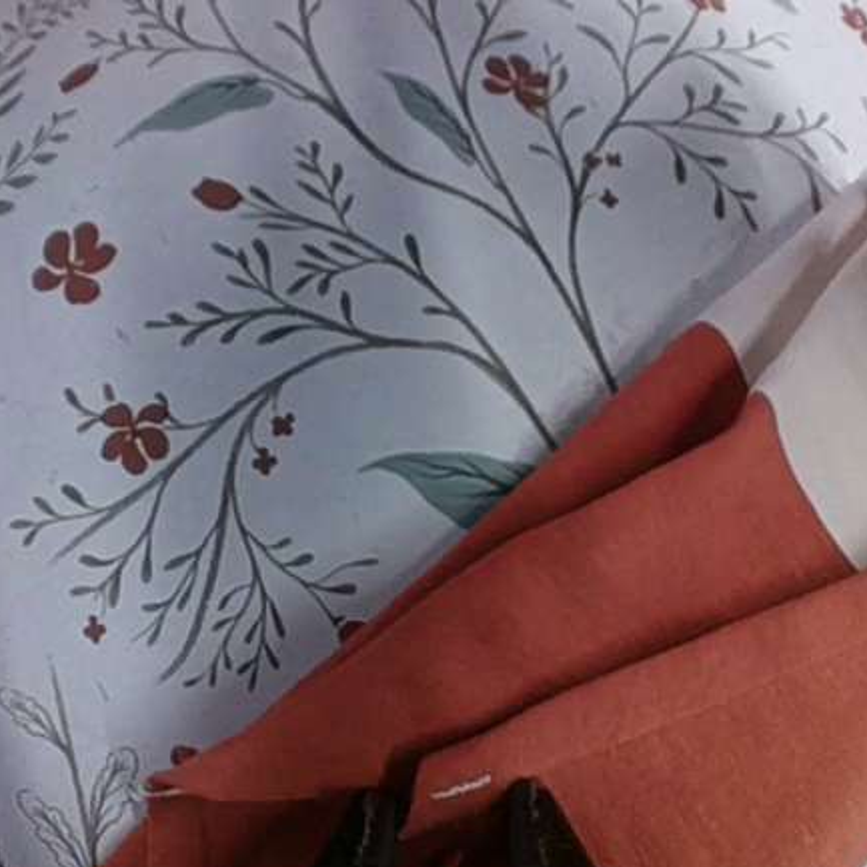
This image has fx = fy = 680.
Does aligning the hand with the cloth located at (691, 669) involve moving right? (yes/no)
Yes
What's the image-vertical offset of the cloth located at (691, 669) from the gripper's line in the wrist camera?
Up: 1.9cm
